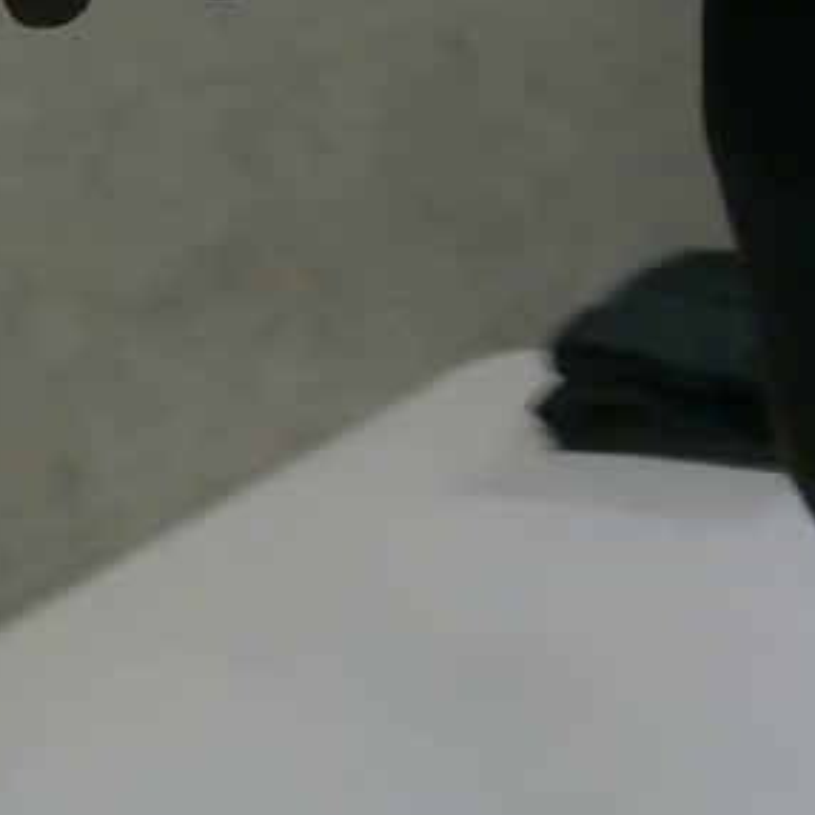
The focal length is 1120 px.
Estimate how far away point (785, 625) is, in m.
0.464
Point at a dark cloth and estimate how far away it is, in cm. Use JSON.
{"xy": [659, 369], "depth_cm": 63.3}
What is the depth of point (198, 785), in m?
0.482
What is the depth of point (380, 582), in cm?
61.7
